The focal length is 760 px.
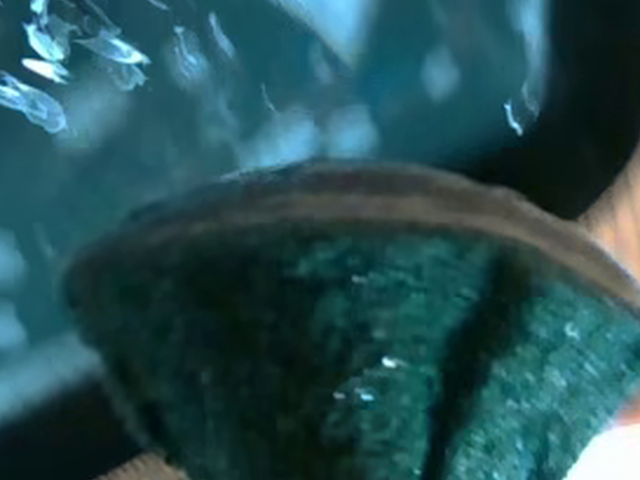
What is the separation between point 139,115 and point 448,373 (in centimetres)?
11.2

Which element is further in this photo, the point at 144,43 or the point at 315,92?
the point at 315,92

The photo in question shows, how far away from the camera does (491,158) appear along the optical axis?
0.216 meters

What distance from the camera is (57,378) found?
0.680 ft

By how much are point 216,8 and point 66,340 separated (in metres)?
0.098

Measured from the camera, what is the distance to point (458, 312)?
72mm

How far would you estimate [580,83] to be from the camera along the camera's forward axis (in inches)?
7.58

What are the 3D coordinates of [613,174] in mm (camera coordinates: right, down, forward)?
(75, -17, 193)

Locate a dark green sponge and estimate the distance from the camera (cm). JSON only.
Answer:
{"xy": [376, 399], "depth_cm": 6.9}

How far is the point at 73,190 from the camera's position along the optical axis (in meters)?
0.170

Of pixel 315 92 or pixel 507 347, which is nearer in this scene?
pixel 507 347

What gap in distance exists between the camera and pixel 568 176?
0.668ft

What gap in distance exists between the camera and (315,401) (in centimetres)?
6.9

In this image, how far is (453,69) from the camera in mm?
190

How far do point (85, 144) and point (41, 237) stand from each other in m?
0.027

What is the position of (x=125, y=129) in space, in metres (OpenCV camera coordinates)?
(-0.041, -0.023, 0.165)

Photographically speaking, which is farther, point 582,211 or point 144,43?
point 582,211
